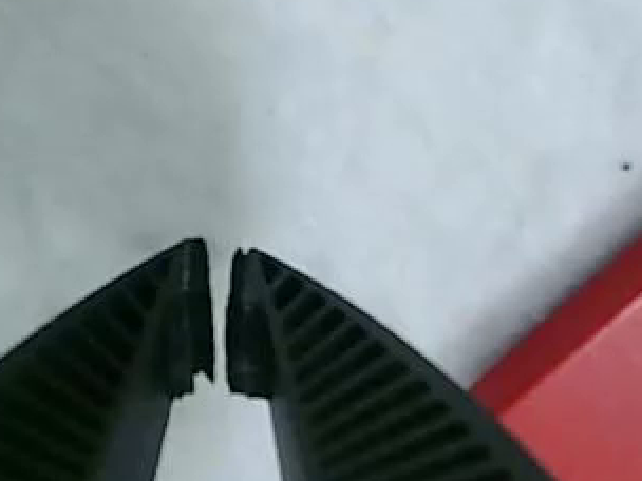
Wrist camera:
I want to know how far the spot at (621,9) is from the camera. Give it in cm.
12.0
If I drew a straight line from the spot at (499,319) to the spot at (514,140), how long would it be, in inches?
1.1
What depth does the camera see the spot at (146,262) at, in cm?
12.0
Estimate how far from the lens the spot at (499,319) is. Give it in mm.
138
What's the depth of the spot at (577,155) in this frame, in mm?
128
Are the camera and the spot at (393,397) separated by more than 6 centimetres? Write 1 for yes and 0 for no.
1
